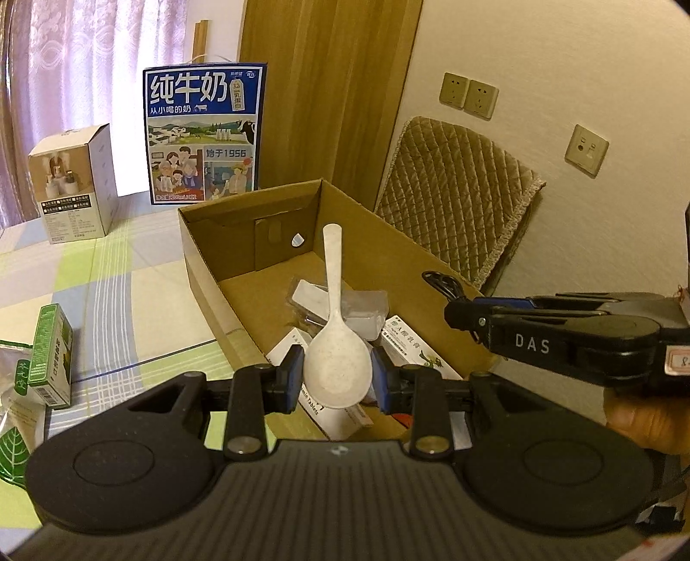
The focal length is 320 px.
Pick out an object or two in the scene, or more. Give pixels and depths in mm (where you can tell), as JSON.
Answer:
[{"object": "open cardboard box", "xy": [203, 259]}, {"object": "tall blue milk carton", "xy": [203, 134], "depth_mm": 510}]

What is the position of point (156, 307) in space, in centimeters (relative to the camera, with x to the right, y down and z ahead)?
(-24.8, 4.4, 38.7)

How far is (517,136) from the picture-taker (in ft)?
2.04

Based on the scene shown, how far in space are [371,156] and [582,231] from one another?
646 millimetres

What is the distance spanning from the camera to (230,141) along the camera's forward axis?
53.2 centimetres

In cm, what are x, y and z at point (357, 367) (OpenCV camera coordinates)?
(0.9, 4.5, 15.2)

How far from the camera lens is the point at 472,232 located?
71.8cm

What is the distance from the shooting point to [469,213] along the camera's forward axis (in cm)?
71.6

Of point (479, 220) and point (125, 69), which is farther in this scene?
point (125, 69)

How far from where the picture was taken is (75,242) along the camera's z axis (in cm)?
44.5

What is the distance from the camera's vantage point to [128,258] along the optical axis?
446 millimetres

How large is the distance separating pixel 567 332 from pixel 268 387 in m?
0.12

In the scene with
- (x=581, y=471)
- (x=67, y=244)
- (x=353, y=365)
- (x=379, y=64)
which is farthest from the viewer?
(x=379, y=64)

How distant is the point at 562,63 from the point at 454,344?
65.2 cm

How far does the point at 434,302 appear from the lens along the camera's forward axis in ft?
1.17

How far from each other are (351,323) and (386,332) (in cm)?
4.5

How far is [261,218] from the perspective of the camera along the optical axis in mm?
423

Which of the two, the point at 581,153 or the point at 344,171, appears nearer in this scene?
the point at 581,153
